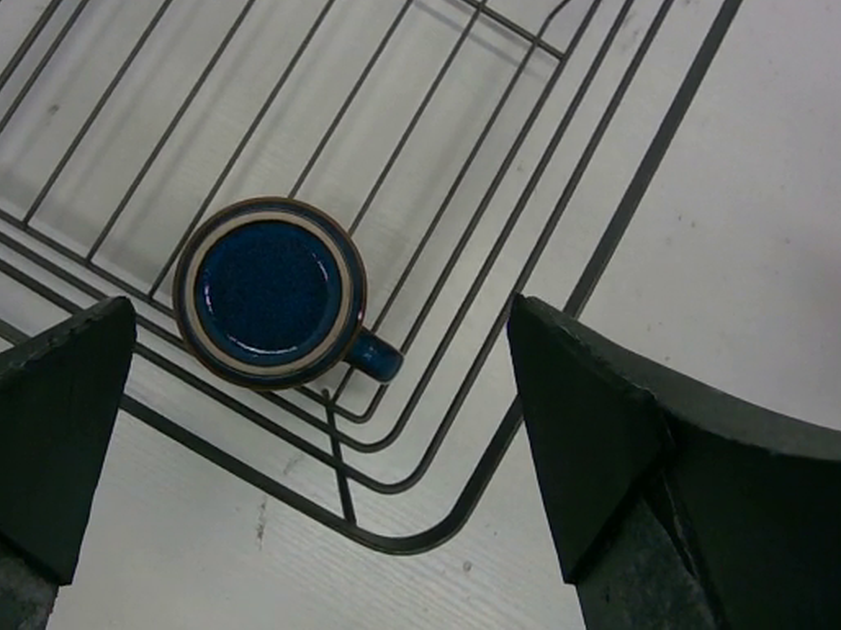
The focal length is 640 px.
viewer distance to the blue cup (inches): 8
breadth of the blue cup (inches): 2
